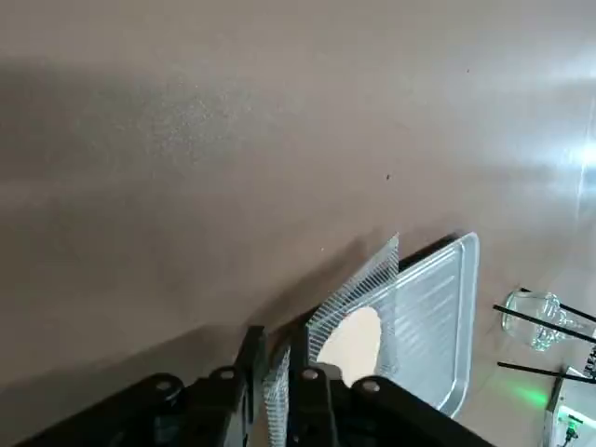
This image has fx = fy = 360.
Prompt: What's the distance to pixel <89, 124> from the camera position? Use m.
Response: Pixel <89, 124> sits about 0.120 meters away.

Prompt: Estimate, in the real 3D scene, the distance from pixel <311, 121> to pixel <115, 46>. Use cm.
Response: The distance is about 9.6 centimeters.

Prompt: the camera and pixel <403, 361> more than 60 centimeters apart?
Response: no

